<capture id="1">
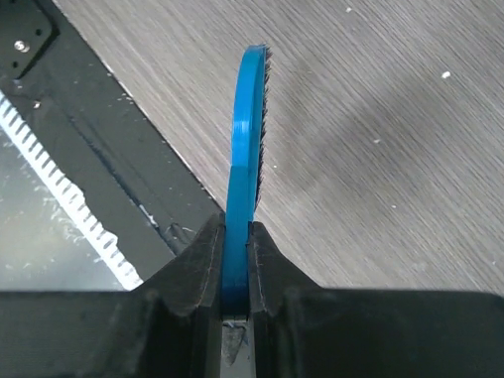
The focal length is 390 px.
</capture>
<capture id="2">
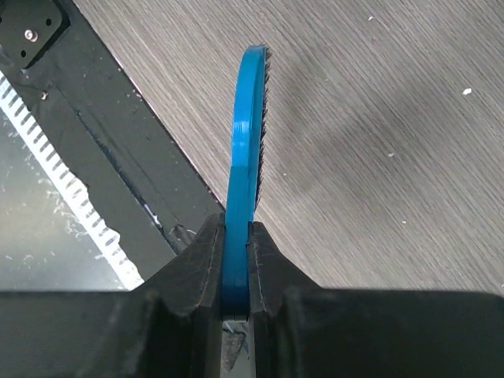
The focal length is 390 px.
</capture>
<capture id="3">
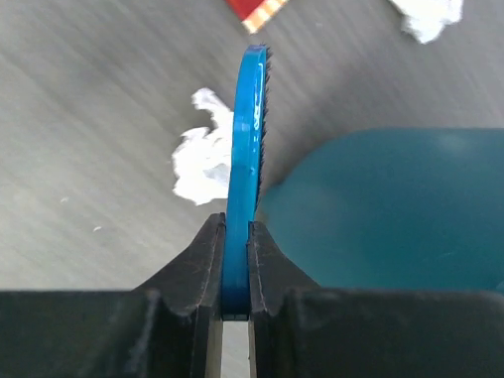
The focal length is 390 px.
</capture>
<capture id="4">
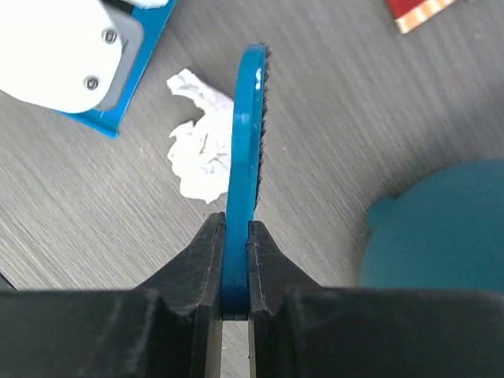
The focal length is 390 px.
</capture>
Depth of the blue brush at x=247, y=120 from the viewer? 14.9 centimeters.
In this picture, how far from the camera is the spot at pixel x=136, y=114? 29.7 centimeters.
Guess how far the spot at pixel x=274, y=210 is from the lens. 33.1 centimeters.
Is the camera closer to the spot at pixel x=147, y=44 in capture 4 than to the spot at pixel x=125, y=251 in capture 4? Yes.
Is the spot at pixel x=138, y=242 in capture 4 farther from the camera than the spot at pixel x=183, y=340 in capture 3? Yes.
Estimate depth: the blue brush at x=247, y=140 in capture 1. 15.0 centimeters.
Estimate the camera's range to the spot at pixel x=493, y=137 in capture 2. 25.4 centimeters.
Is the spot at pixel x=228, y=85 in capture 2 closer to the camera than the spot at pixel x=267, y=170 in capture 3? Yes.
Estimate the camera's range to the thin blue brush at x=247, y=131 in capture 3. 15.1 centimeters.
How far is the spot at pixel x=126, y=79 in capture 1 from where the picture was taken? 32.9 centimeters.
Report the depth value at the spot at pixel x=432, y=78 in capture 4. 32.1 centimeters.
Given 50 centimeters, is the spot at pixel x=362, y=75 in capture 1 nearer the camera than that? Yes.
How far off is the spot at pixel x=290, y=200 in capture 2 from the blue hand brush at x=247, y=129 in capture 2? 15.5 centimeters.
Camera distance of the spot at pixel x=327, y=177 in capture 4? 33.0 centimeters.
